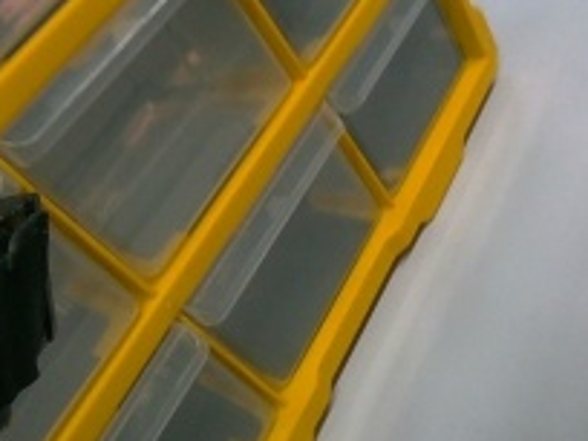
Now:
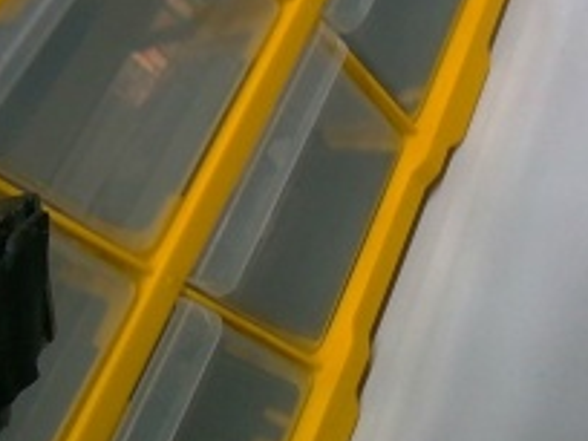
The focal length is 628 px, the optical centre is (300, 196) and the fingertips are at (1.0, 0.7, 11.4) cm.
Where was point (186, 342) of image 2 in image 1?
[175, 362]
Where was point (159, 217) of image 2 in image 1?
[166, 250]
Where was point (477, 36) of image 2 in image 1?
[455, 129]
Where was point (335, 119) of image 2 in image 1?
[324, 186]
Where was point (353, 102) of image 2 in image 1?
[341, 173]
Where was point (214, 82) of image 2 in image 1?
[224, 139]
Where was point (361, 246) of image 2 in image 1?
[333, 301]
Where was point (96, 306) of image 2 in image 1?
[99, 318]
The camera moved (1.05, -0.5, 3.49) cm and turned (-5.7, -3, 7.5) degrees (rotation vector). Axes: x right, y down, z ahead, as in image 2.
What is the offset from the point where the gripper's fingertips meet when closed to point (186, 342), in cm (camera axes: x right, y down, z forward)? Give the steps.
In image 1: (175, 362)
Lens distortion: small
Corrected for the turn = (175, 362) rotated by (5.7, 3, -7.5) degrees = (229, 308)
Shift in x = 229 − 186 = 43 px
Pixels from centre = 229 − 300 = -71 px
Depth = (focal length × move right − pixels from centre × move ahead) / shift = (628 × 1.05 − (-71) × 3.49) / 43 = (659.4 − (-247.79)) / 43 = 907.19 / 43 = 21.1 cm
Right of the camera = (x − centre x) × depth / focal length = (186 − 300) × 21.1 / 628 = -3.8 cm
Down from the camera = (y − centre y) × depth / focal length = (342 − 196) × 21.1 / 628 = 4.9 cm
Offset = (right, down, depth) − fingertips = (-3.8, 4.9, 21.1) − (1.0, 0.7, 11.4) = (-4.8, 4.2, 9.7) cm
Between the fingers? no
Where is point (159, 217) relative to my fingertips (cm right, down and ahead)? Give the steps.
In image 1: (166, 250)
Lens distortion: small
Corrected for the turn = (166, 250) rotated by (5.7, 3, -7.5) degrees = (205, 202)
Shift in x = 205 − 159 = 46 px
Pixels from centre = 205 − 300 = -95 px
Depth = (focal length × move right − pixels from centre × move ahead) / shift = (628 × 1.05 − (-95) × 3.49) / 46 = (659.4 − (-331.55)) / 46 = 990.95 / 46 = 21.5 cm
Right of the camera = (x − centre x) × depth / focal length = (159 − 300) × 21.5 / 628 = -4.8 cm
Down from the camera = (y − centre y) × depth / focal length = (217 − 196) × 21.5 / 628 = 0.7 cm
Offset = (right, down, depth) − fingertips = (-4.8, 0.7, 21.5) − (1.0, 0.7, 11.4) = (-5.8, 0.0, 10.1) cm
Between the fingers? no
